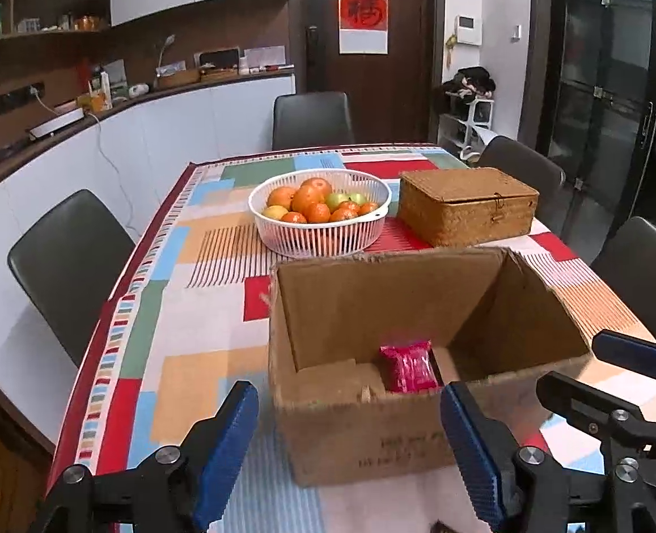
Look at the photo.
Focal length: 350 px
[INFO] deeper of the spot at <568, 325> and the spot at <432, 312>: the spot at <432, 312>
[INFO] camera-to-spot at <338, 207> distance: 60 centimeters
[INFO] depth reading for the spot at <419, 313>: 35 centimeters
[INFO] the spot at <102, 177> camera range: 126 centimeters
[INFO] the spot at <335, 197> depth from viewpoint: 63 centimeters
